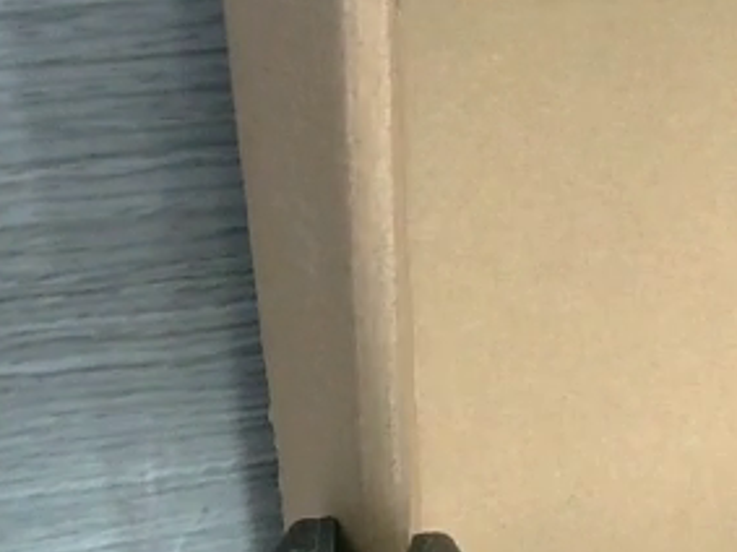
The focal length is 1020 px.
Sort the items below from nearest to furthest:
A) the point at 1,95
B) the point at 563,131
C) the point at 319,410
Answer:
1. the point at 319,410
2. the point at 1,95
3. the point at 563,131

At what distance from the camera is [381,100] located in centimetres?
11.8

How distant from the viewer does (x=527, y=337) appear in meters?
0.197

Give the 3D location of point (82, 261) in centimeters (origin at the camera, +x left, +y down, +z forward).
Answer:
(4.9, -0.2, 17.6)

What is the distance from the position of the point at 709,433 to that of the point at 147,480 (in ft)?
0.394

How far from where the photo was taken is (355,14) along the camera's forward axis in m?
0.115

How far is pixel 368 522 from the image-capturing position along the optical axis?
5.12 inches

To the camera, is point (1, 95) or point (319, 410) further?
point (1, 95)

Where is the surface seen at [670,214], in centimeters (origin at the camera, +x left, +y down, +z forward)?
(-5.9, -1.2, 20.2)

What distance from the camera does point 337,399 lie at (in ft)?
0.444

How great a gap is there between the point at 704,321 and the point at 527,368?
1.63 inches

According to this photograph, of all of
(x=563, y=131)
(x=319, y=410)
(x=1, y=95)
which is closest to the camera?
(x=319, y=410)

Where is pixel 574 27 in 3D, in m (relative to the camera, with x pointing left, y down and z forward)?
(-0.036, -0.043, 0.185)

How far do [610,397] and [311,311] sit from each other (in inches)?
3.58

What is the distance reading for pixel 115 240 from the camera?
177mm

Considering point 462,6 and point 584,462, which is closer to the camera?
point 462,6

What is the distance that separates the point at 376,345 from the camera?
124 mm

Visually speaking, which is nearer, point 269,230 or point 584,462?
point 269,230

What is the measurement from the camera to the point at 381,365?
125 millimetres

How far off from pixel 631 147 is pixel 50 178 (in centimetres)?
10.4

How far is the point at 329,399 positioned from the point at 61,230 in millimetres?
63

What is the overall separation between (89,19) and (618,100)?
0.306 feet

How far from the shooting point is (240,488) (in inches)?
7.60
